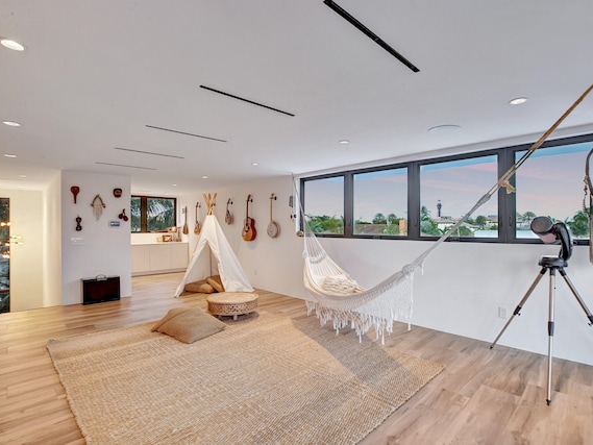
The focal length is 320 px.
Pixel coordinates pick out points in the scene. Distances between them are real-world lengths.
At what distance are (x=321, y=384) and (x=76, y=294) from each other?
15.1ft

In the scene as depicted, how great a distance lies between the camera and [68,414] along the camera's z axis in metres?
2.17

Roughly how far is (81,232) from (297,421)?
16.0ft

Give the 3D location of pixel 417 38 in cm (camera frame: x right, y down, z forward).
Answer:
(57, -87, 147)

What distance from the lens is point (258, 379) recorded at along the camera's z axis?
2.54 metres

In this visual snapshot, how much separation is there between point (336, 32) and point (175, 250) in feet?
25.9

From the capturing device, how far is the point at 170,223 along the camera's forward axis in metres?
9.07

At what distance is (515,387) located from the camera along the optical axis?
235 cm

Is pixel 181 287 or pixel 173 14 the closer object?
pixel 173 14

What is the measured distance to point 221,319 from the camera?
424 cm

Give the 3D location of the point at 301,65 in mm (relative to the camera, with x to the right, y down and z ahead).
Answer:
(31, -875, 1757)

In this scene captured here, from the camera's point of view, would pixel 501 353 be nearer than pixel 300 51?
No

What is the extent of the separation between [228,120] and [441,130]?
1.94m

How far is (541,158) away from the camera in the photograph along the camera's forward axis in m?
3.05

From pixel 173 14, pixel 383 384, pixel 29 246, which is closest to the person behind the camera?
pixel 173 14

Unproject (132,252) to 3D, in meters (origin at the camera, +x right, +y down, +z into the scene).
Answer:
(-3.88, 0.72, 7.68)

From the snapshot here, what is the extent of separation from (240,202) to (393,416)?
17.3ft

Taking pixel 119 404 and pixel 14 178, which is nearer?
pixel 119 404

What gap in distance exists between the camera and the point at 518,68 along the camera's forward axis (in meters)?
1.73

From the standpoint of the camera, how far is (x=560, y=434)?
1823mm

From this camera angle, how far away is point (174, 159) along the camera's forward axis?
14.0 ft

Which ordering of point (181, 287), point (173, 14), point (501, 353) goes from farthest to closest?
point (181, 287), point (501, 353), point (173, 14)

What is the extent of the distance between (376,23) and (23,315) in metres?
5.58
